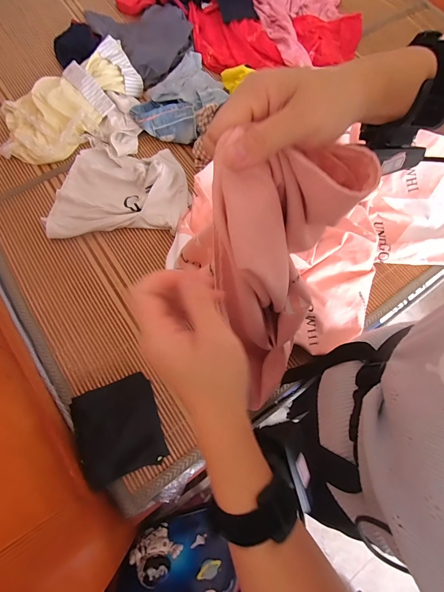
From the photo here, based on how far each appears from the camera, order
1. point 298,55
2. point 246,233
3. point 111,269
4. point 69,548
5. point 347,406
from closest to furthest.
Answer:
point 246,233 → point 347,406 → point 69,548 → point 111,269 → point 298,55

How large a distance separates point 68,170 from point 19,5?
861 millimetres

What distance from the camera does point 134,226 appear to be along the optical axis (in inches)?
34.74

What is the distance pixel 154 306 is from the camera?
0.20 metres

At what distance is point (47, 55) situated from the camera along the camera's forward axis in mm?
1153

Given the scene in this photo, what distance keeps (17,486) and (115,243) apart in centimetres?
60.5

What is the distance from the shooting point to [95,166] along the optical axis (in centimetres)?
94.6

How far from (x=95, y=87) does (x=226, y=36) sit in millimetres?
545

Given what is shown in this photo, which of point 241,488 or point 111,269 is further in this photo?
point 111,269

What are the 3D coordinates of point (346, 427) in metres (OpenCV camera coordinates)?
(0.142, 0.150, 0.359)

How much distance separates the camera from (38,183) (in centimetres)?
93.2

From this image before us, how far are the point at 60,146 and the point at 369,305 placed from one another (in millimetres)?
1006

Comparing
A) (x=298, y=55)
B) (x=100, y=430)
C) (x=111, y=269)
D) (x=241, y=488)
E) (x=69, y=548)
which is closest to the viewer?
(x=241, y=488)

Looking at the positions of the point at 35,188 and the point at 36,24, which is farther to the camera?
the point at 36,24

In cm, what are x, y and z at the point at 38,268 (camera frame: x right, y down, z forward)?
(-48.0, -7.1, 82.2)

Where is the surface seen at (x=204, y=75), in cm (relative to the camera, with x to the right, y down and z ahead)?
(-6.0, -76.4, 109.1)

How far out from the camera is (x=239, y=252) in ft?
0.85

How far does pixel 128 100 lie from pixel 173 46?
359 millimetres

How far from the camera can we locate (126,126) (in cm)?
99.5

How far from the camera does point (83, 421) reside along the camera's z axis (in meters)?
0.65

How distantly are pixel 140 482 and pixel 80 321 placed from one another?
0.39m

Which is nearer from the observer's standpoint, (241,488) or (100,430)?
(241,488)

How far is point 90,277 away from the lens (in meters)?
0.83
